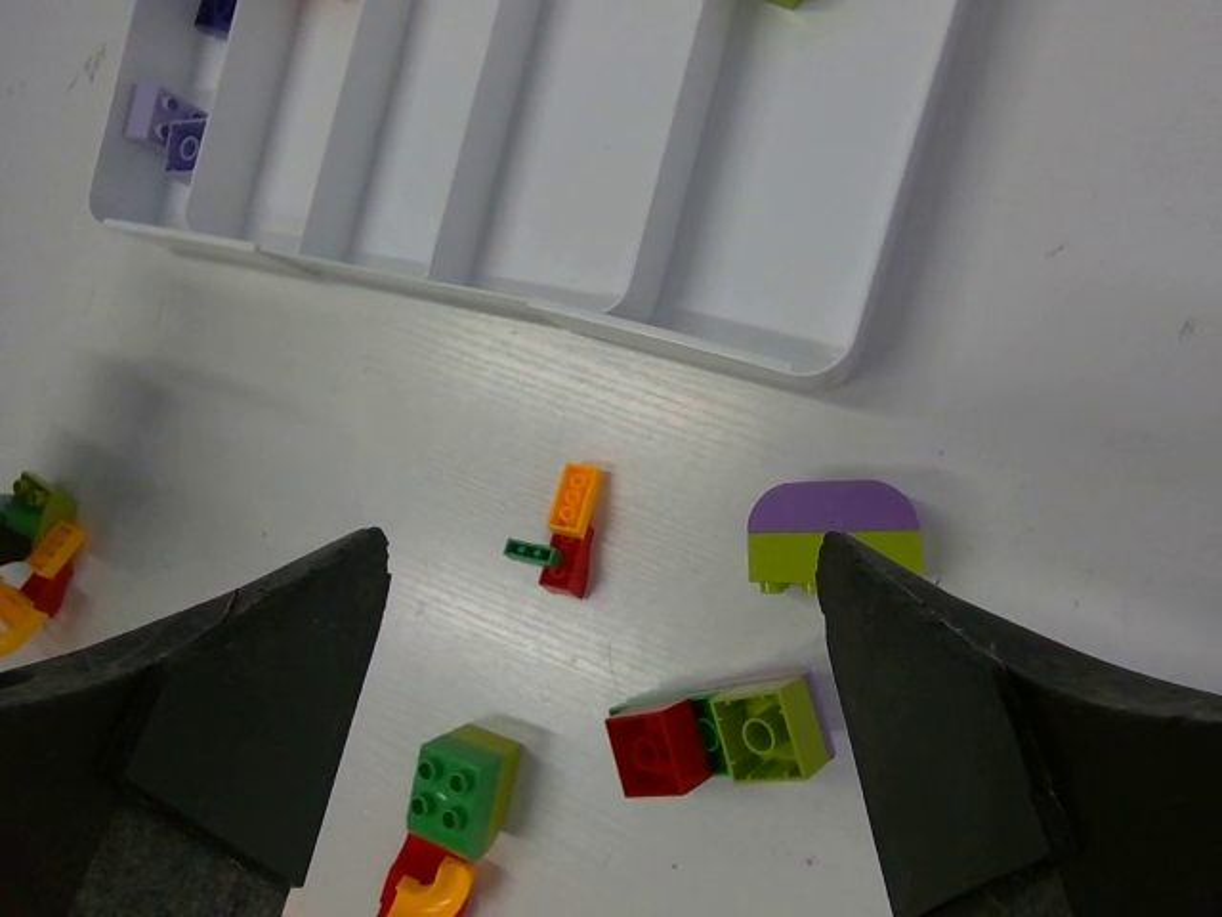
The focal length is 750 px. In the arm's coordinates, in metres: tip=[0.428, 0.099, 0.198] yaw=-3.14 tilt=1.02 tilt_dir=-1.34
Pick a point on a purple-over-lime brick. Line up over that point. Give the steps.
Purple-over-lime brick: pixel (804, 505)
Spot straight below the gripper: (752, 540)
Error right in the picture ≈ 0.020 m
Error up in the picture ≈ 0.013 m
Picture right, in the arm's axes = (cos(yaw), sin(yaw)) = (cos(-3.14), sin(-3.14)) = (-1.000, -0.002)
Picture up, in the arm's axes = (-sin(yaw), cos(yaw)) = (0.002, -1.000)
Move = error right × picture right + error up × picture up = 0.020 × (-1.000, -0.002) + 0.013 × (0.002, -1.000) = (-0.020, -0.013) m
New position = tip + move = (0.428, 0.099) + (-0.020, -0.013) = (0.408, 0.086) m
Distance to move = √((-0.020)² + (-0.013)²) = 0.024 m
Lined up before moving (within 0.02 m)? 0.024 ≥ 0.02, so no
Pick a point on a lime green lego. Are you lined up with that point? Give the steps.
Lime green lego: pixel (770, 726)
Spot straight below the gripper: (752, 540)
Error right in the picture ≈ 0.009 m
Error up in the picture ≈ -0.066 m
Picture right, in the arm's axes = (cos(yaw), sin(yaw)) = (cos(-3.14), sin(-3.14)) = (-1.000, -0.002)
Picture up, in the arm's axes = (-sin(yaw), cos(yaw)) = (0.002, -1.000)
Move = error right × picture right + error up × picture up = 0.009 × (-1.000, -0.002) + (-0.066) × (0.002, -1.000) = (-0.009, 0.066) m
New position = tip + move = (0.428, 0.099) + (-0.009, 0.066) = (0.419, 0.165) m
Distance to move = √((-0.009)² + 0.066²) = 0.067 m
Lined up (within 0.02 m)? 0.067 ≥ 0.02, so no
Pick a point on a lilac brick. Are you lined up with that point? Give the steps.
Lilac brick: pixel (155, 109)
Spot straight below the gripper: (752, 540)
Error right in the picture ≈ -0.336 m
Error up in the picture ≈ 0.241 m
Picture right, in the arm's axes = (cos(yaw), sin(yaw)) = (cos(-3.14), sin(-3.14)) = (-1.000, -0.002)
Picture up, in the arm's axes = (-sin(yaw), cos(yaw)) = (0.002, -1.000)
Move = error right × picture right + error up × picture up = -0.336 × (-1.000, -0.002) + 0.241 × (0.002, -1.000) = (0.336, -0.240) m
New position = tip + move = (0.428, 0.099) + (0.336, -0.240) = (0.764, -0.141) m
Distance to move = √(0.336² + (-0.240)²) = 0.413 m
Lined up (within 0.02 m)? 0.413 ≥ 0.02, so no
